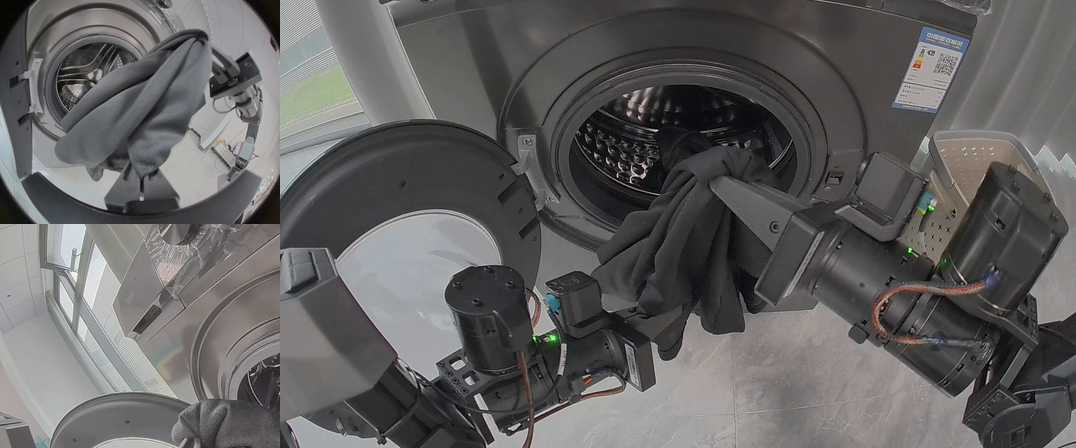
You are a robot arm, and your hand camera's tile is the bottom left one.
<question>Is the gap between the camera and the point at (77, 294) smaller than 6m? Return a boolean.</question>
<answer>True</answer>
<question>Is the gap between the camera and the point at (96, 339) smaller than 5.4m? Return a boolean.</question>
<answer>True</answer>
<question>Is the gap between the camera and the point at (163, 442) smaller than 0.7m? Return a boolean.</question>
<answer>True</answer>
